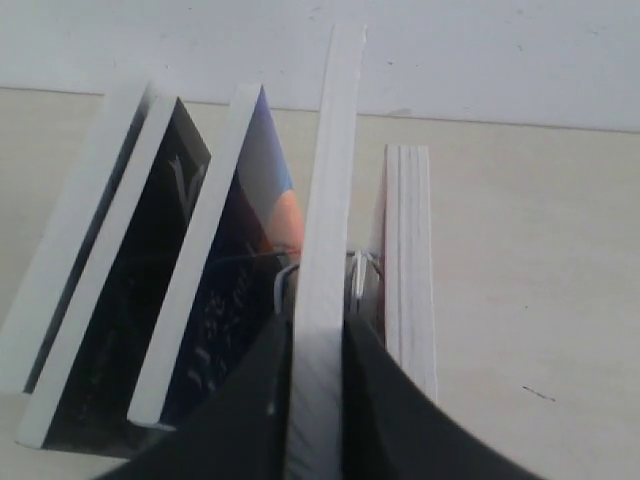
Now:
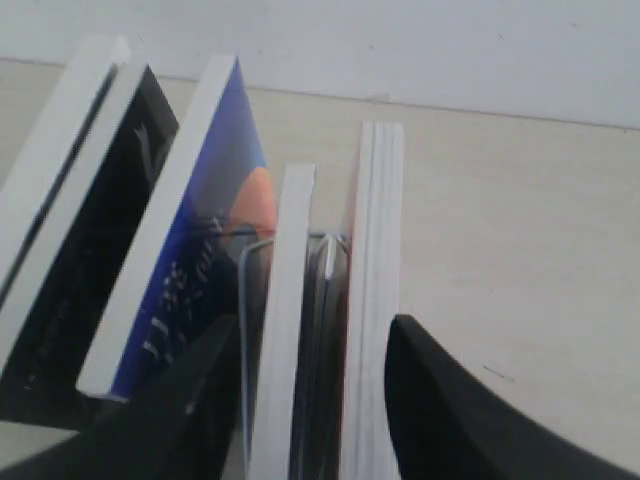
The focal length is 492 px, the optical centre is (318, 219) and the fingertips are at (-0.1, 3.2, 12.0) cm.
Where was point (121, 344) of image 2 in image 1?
[168, 372]
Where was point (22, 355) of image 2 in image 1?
[75, 387]
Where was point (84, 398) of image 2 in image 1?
[132, 428]
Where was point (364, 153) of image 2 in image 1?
[391, 174]
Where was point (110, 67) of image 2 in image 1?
[141, 101]
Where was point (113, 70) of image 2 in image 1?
[145, 104]
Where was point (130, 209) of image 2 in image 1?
[167, 239]
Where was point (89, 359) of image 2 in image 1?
[138, 388]
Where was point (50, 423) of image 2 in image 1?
[101, 453]
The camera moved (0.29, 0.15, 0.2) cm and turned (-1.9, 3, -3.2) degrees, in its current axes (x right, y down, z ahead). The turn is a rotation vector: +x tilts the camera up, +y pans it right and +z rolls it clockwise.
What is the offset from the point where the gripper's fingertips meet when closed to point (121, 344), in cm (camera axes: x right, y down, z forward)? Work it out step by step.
In image 1: (168, 372)
Lens distortion: small
Corrected for the turn = (168, 372) rotated by (1.9, -3, 3.2) degrees = (133, 347)
Shift in x = 133 - 121 = 12 px
Pixels from centre = 133 - 318 = -185 px
Depth = (focal length × move right - pixels from centre × move ahead) / shift = (492 × 0.29 - (-185) × 0.2) / 12 = (142.68 - (-37)) / 12 = 179.68 / 12 = 15.0 cm
Right of the camera = (x - centre x) × depth / focal length = (121 - 318) × 15.0 / 492 = -6.0 cm
Down from the camera = (y - centre y) × depth / focal length = (344 - 219) × 15.0 / 492 = 3.8 cm
Offset = (right, down, depth) - fingertips = (-6.0, 3.8, 15.0) - (-0.1, 3.2, 12.0) = (-5.9, 0.6, 3.0) cm
Between the fingers? no
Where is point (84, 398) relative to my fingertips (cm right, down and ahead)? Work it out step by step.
In image 1: (132, 428)
Lens distortion: small
Corrected for the turn = (132, 428) rotated by (1.9, -3, 3.2) degrees = (93, 402)
Shift in x = 93 - 84 = 9 px, too small to triangulate
Depth by eye ≈ 19.7 cm
Right of the camera ≈ -9.2 cm
Down from the camera ≈ 7.1 cm
Offset = (right, down, depth) - fingertips = (-9.2, 7.1, 19.7) - (-0.1, 3.2, 12.0) = (-9.1, 3.9, 7.7) cm
Between the fingers? no
